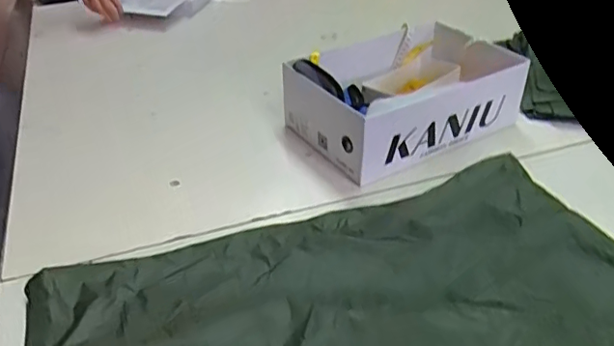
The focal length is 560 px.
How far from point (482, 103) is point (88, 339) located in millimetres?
717

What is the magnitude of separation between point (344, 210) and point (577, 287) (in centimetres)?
32.1

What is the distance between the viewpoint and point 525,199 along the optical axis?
78.7 centimetres

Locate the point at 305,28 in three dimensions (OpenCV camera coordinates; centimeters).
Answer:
(-0.3, -33.2, 128.7)

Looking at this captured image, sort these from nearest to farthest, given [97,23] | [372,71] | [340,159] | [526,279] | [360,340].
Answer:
[360,340], [526,279], [340,159], [372,71], [97,23]

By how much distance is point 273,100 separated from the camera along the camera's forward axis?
129.0 cm

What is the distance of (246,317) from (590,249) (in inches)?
16.93

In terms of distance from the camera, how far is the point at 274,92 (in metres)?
1.27

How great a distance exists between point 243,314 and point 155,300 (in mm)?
109

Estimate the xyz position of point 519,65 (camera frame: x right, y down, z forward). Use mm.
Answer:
(373, -189, 979)

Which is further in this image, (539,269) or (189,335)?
(539,269)

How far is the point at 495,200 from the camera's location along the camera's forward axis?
0.80 meters

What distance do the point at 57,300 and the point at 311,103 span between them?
53.5 cm

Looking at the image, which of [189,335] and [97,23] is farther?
[97,23]

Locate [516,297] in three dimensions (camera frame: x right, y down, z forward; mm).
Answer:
(246, 146, 659)

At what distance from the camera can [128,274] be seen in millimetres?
690

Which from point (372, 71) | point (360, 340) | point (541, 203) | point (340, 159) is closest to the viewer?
point (360, 340)

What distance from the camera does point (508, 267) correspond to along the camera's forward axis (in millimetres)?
700

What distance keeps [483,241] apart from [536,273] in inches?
3.24

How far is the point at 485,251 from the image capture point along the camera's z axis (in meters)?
0.73

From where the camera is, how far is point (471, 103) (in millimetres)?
956

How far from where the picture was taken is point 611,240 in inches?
27.67
